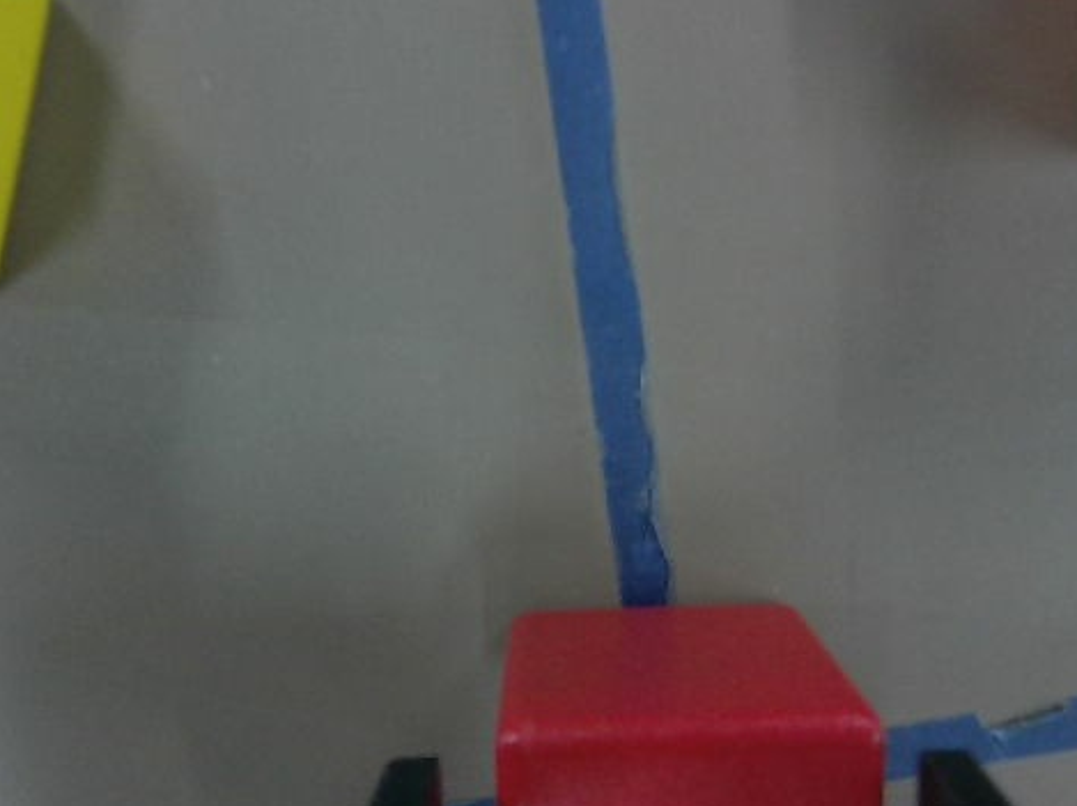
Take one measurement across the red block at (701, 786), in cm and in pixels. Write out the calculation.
Physical size ≈ 4.9 cm
Opposite edges: (499, 786), (880, 786)
Size in pixels = 880 − 499 = 381 px
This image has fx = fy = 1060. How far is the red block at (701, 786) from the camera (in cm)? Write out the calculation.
Depth = focal length × physical size / size in pixels = 1060 × 4.9 / 381 = 13.6 cm
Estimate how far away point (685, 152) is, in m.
0.173
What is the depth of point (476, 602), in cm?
18.2
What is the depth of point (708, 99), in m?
0.172
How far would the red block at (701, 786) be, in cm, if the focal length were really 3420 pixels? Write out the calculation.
Depth = focal length × physical size / size in pixels = 3420 × 4.9 / 381 = 44.0 cm
